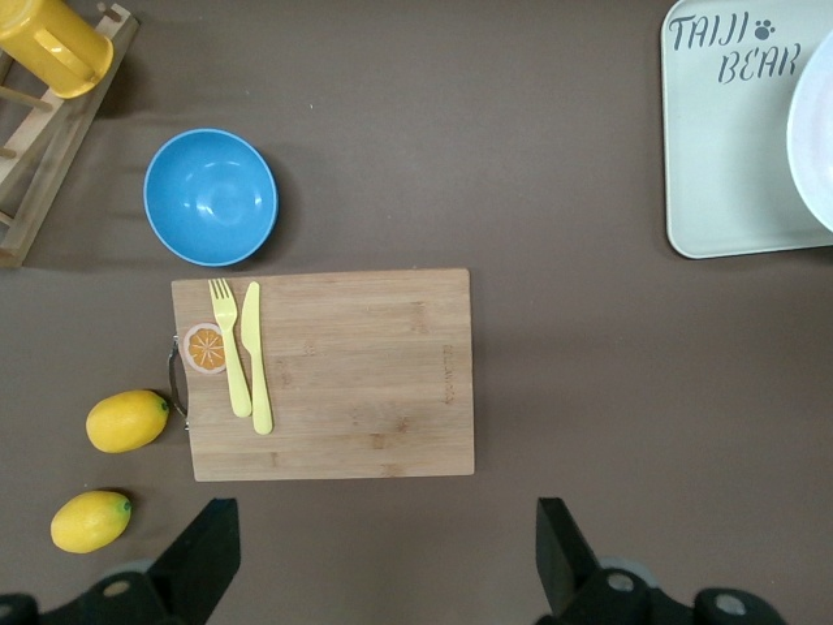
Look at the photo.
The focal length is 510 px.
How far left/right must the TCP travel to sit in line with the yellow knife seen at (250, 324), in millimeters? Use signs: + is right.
-178
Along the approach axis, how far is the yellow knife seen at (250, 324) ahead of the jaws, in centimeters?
39.5
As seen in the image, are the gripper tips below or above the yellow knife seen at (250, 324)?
below
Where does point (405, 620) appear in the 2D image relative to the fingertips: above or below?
below
